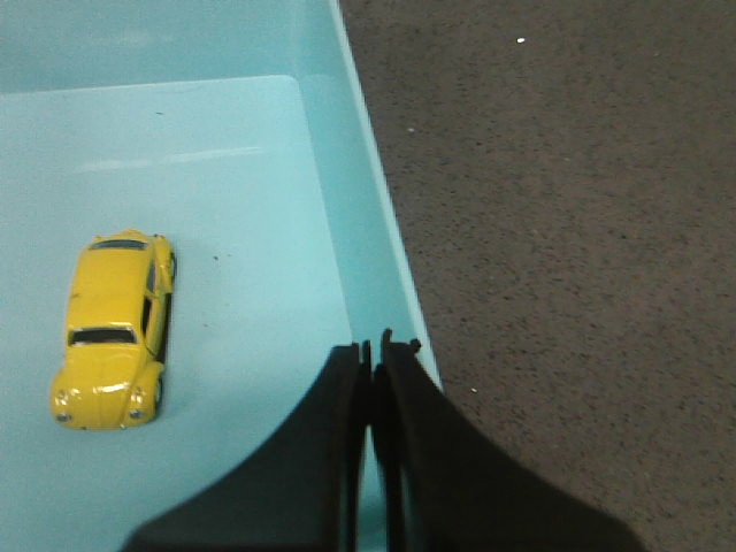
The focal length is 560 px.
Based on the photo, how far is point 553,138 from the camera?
408 mm

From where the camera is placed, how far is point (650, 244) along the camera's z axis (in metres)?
0.371

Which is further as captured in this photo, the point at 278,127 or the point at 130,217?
the point at 278,127

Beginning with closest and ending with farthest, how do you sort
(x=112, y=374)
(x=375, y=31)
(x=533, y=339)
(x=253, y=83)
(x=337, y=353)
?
(x=337, y=353), (x=112, y=374), (x=533, y=339), (x=253, y=83), (x=375, y=31)

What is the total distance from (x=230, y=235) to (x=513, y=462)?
278 mm

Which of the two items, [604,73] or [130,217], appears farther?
[604,73]

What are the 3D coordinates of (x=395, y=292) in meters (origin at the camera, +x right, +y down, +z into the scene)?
(0.011, 0.017, 0.231)

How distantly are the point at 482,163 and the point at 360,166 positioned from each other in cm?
15.2

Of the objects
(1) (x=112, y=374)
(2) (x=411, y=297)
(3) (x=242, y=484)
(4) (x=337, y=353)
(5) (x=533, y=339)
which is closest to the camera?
(3) (x=242, y=484)

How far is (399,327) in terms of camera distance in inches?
9.04

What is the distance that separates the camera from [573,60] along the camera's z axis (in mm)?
450

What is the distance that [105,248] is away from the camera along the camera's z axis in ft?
0.920

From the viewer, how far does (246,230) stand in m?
0.334

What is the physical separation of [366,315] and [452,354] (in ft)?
0.220

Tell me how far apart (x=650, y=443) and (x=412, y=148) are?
0.744ft

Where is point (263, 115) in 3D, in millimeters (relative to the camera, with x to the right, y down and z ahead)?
(-70, -90, 376)

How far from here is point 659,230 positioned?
378mm

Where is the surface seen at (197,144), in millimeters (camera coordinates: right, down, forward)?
(-109, -67, 359)

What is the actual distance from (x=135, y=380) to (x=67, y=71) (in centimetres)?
20.7

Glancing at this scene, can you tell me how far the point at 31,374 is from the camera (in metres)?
0.281

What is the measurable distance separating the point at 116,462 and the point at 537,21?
436 mm

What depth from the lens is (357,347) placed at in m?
0.119

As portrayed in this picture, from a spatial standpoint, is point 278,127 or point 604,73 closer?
point 278,127
